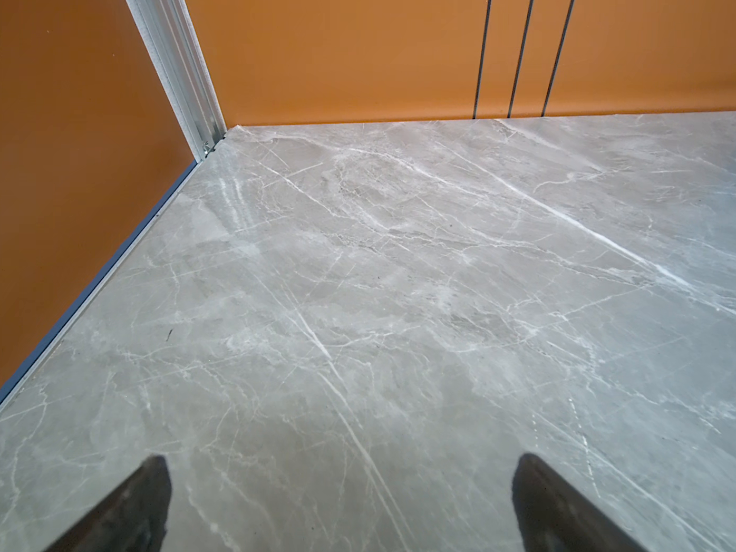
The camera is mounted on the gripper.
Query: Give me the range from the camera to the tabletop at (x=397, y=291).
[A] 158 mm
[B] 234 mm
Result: B
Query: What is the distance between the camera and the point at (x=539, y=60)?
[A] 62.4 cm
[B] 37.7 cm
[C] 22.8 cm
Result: B
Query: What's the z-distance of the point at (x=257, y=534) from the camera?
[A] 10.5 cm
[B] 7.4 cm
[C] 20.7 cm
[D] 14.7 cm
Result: D
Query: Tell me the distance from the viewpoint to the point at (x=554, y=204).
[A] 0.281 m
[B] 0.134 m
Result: A
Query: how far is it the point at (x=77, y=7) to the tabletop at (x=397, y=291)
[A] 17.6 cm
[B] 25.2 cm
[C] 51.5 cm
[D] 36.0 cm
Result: D
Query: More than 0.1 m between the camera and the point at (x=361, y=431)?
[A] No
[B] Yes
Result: B
